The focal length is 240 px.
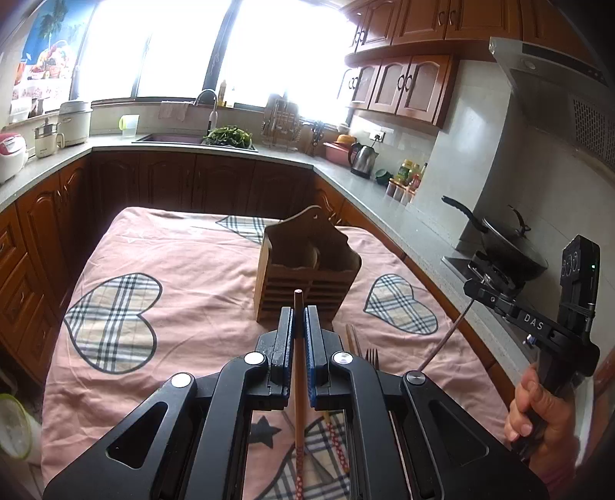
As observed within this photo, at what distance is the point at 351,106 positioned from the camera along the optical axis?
146.4cm

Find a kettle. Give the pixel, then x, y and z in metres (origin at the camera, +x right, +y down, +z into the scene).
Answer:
[363,159], at (0.462, -0.629, 1.486)

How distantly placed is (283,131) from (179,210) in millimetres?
915

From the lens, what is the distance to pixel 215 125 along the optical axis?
1463 millimetres

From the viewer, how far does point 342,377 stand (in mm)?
69

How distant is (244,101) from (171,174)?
0.979 meters

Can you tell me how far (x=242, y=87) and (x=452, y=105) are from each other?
5.228ft

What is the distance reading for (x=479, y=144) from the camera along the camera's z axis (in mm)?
671

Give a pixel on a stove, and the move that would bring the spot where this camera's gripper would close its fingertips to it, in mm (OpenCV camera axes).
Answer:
[491, 275], offset (683, 48, 489)

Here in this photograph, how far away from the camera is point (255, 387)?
0.065m

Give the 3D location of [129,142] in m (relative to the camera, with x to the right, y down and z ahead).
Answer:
(-0.992, -0.655, 1.048)

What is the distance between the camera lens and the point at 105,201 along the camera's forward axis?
1109 mm

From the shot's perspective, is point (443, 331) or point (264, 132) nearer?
point (443, 331)

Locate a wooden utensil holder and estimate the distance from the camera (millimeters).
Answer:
[308,269], 334 millimeters

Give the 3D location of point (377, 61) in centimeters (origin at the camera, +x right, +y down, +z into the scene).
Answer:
(54.6, -127.3, 113.5)

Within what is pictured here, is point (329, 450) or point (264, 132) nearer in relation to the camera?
point (329, 450)

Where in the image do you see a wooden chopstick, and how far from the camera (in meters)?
[299, 369], 0.110 meters

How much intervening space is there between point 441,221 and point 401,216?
18.5cm

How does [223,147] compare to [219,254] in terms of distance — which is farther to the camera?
[223,147]

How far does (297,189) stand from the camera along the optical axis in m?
1.468

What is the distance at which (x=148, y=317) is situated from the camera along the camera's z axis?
0.996 ft
